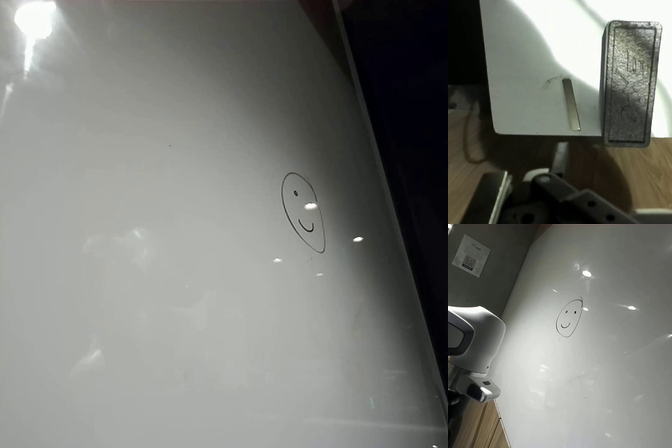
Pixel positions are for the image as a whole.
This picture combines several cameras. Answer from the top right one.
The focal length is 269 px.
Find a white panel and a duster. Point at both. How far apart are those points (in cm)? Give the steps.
White panel: pixel (526, 101), depth ≈ 30.7 cm
Duster: pixel (631, 82), depth ≈ 27.3 cm
Gap in the image plane ≈ 11.7 cm
Depth gap = 30.7 - 27.3 = 3.4 cm
Total distance = √(gap in the image plane² + depth gap²) = √(11.7² + 3.4²) = 12.2 cm
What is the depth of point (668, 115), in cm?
29.8
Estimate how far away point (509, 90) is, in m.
0.305
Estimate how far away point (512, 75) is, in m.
0.300
